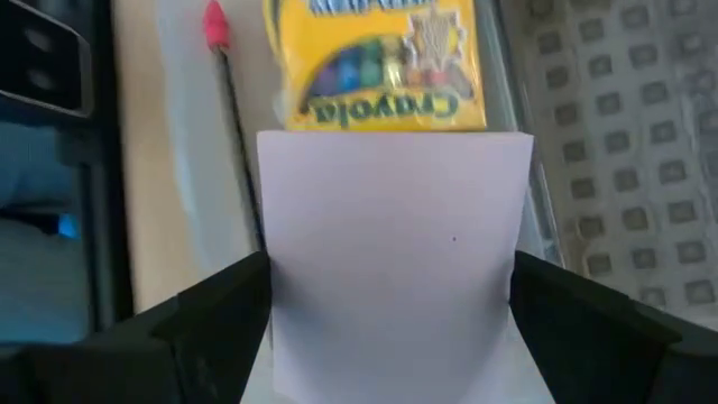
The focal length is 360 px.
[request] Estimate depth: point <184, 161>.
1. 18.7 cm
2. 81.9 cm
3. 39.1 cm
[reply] 1.
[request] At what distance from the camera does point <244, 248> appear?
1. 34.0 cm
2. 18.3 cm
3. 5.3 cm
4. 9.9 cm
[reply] 2.
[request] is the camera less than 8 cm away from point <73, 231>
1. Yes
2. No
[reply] 2.
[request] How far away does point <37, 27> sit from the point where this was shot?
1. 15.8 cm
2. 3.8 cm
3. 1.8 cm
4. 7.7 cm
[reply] 1.
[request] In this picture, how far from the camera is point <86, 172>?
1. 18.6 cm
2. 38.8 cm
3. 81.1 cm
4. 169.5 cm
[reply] 1.
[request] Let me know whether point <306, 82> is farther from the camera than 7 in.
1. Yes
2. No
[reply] 2.
